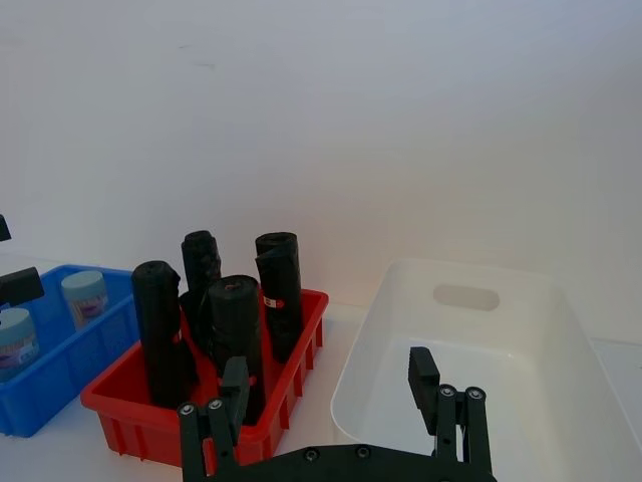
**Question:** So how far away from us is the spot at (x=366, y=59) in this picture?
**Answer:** Around 18.9 inches.

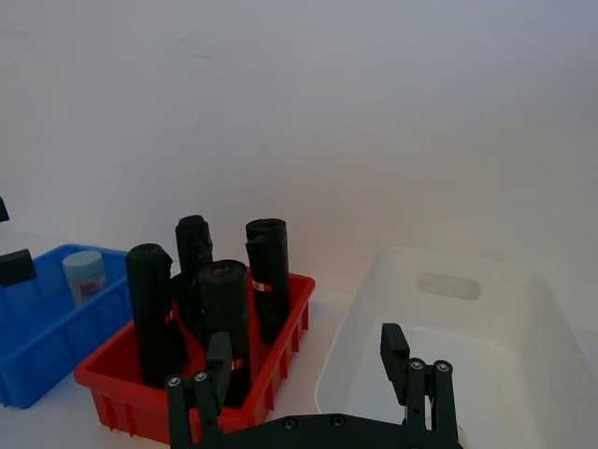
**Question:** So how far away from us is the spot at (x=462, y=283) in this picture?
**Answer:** Around 18.2 inches.

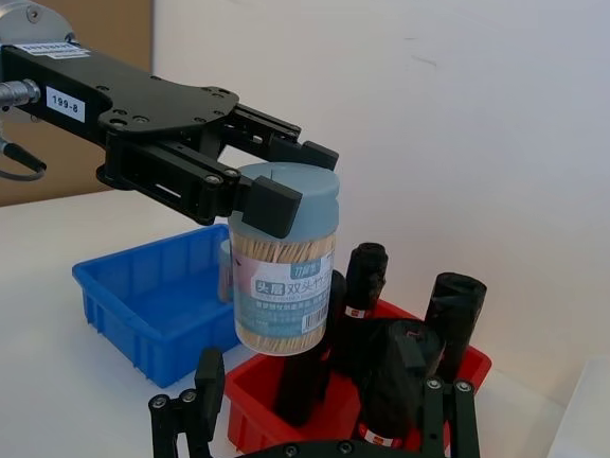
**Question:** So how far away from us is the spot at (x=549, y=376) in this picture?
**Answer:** Around 20.0 inches.

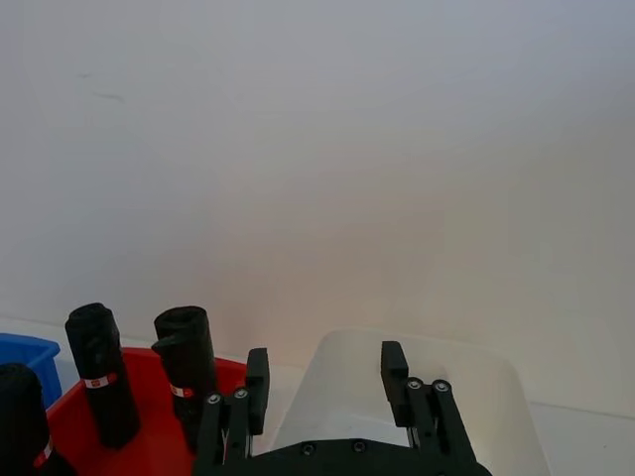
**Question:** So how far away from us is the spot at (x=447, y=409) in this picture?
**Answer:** Around 5.2 inches.

